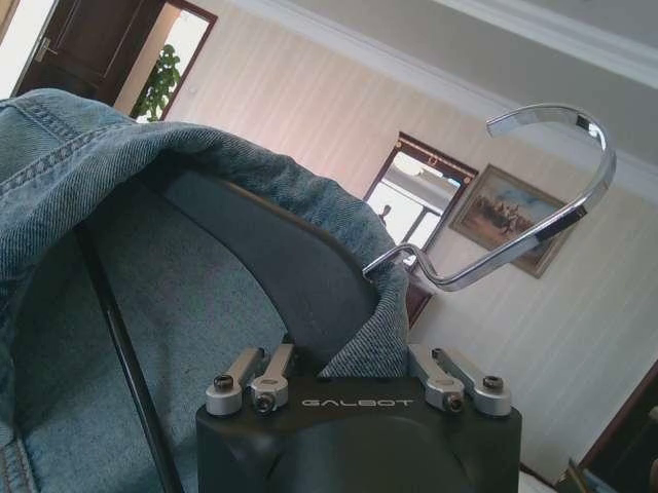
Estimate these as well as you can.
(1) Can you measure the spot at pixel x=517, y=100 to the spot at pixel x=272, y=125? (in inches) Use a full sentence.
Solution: The vector from the spot at pixel x=517, y=100 to the spot at pixel x=272, y=125 has a length of 81.7 inches.
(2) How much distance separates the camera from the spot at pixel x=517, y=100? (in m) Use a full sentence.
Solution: Looking through the camera, the spot at pixel x=517, y=100 is about 2.985 meters away.
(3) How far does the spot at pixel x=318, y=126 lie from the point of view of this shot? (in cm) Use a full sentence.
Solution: The spot at pixel x=318, y=126 has a depth from the camera of 362.7 centimeters.
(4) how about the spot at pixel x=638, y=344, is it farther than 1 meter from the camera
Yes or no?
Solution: Yes
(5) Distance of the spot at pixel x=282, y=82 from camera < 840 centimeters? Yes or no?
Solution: Yes
